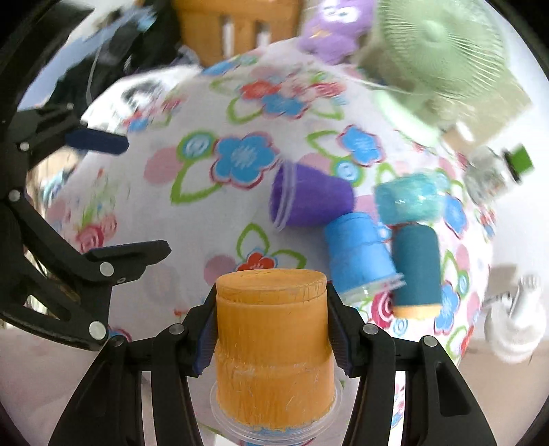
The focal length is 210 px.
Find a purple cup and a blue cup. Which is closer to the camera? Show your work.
Purple cup: pixel (305, 197), depth ~ 17.8 cm
Blue cup: pixel (412, 197), depth ~ 20.6 cm
Depths: 17.8 < 20.6
Closer: purple cup
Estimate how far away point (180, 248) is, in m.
0.215
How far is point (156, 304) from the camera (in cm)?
19.6
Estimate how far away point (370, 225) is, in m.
0.190
